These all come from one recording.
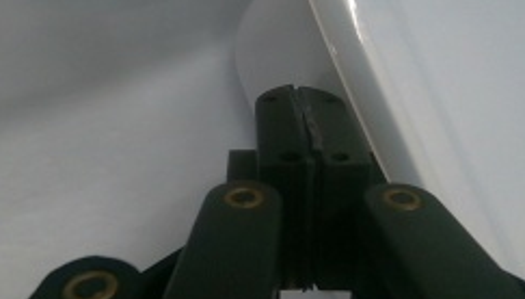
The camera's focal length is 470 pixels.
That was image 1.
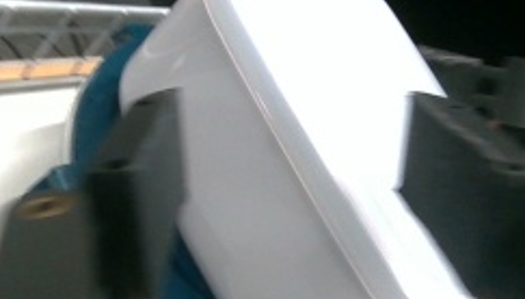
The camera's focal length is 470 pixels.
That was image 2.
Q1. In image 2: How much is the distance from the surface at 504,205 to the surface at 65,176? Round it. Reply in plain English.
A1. Roughly 10 centimeters.

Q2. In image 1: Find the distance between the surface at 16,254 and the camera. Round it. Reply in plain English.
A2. It's 11 centimeters away.

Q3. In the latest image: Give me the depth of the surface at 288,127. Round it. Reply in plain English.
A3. Close to 13 centimeters.

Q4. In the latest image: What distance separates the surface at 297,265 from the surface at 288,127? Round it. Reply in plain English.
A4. About 4 centimeters, straight-line.

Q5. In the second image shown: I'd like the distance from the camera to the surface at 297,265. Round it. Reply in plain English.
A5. Close to 13 centimeters.

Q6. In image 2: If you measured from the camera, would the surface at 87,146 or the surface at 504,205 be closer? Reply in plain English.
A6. The surface at 504,205 is nearer the lens.

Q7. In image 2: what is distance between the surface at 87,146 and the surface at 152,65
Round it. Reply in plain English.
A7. Estimated: 3 centimeters.

